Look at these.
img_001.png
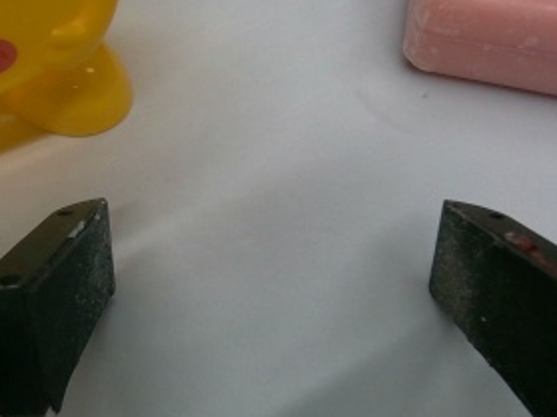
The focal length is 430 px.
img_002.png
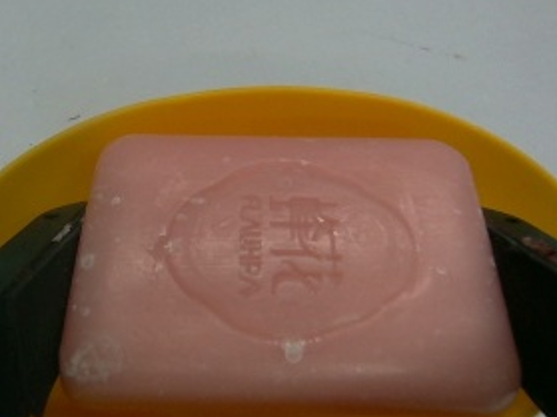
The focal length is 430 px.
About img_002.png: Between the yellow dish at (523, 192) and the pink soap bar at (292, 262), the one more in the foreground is the pink soap bar.
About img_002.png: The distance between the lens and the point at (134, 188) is 3.0in.
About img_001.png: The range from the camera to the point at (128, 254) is 4.1in.
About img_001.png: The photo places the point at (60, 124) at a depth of 4.5in.
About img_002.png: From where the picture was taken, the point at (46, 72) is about 6.3in away.
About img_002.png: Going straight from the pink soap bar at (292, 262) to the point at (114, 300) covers 1.2in.
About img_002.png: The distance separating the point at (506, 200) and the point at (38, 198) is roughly 4.0in.
